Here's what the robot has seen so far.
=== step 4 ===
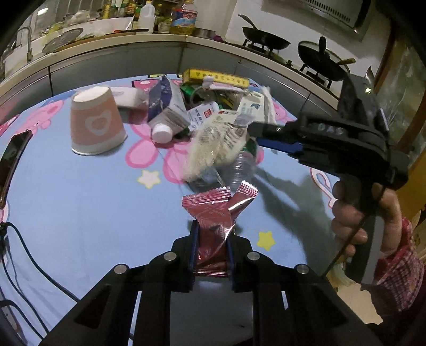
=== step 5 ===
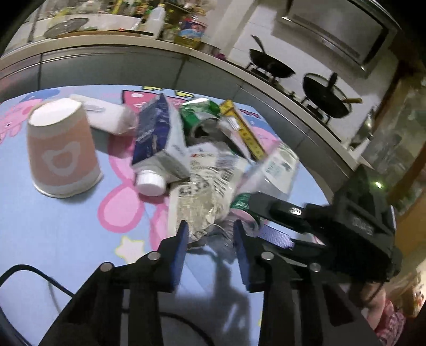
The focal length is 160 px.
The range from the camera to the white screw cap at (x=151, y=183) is 140mm.
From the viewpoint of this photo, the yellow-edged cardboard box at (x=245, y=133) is 263mm away.
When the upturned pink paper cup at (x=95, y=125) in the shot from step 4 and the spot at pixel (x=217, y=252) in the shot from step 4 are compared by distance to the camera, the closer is the spot at pixel (x=217, y=252) in the shot from step 4.
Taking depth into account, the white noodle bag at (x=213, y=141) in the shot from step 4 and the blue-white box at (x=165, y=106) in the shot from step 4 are 76mm apart.
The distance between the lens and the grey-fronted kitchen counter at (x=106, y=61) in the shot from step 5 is 412mm.
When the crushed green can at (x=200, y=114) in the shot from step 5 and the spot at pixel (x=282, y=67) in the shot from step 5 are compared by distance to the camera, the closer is the crushed green can at (x=200, y=114) in the shot from step 5.
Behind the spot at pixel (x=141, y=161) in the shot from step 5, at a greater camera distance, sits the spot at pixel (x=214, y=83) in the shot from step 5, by 583mm.
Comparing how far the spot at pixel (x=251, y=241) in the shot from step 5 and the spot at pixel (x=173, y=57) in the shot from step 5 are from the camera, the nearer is the spot at pixel (x=251, y=241) in the shot from step 5.
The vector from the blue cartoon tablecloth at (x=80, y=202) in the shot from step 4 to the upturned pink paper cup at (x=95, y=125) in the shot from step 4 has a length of 92mm.
